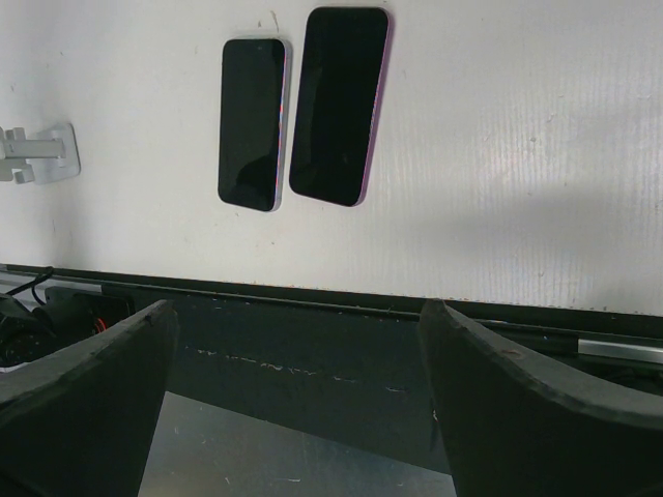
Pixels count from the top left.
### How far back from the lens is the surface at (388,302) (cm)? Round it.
It's about 37 cm away.

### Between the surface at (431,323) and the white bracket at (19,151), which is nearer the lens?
That's the surface at (431,323).

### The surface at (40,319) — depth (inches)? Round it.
It's about 20 in away.

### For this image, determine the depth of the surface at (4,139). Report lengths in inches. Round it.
19 in or so.

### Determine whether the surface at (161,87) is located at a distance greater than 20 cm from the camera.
Yep.

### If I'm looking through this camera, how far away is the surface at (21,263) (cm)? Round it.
67 cm.

